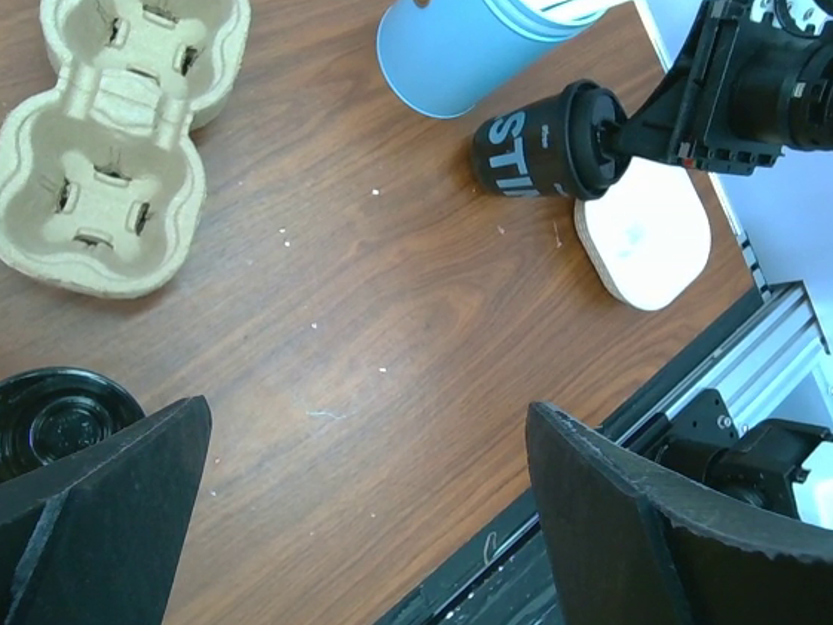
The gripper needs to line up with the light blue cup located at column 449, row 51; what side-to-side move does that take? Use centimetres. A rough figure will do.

The sideways correction needed to align the end effector with the light blue cup located at column 449, row 51 is 5 centimetres right.

